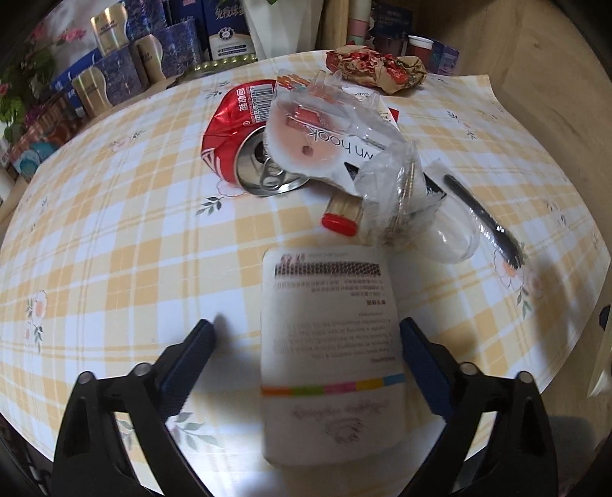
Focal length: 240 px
I'd like to know which is nearer the camera: the surface at (x=150, y=85) or the surface at (x=390, y=62). the surface at (x=390, y=62)
Which one is closer to the lens, the surface at (x=424, y=286) or the surface at (x=119, y=135), in this image? the surface at (x=424, y=286)
Estimate the camera's range to the surface at (x=404, y=241). (in millimeters) 142 mm
Which is farther away in this picture, the surface at (x=388, y=82) or the surface at (x=243, y=215)? the surface at (x=388, y=82)
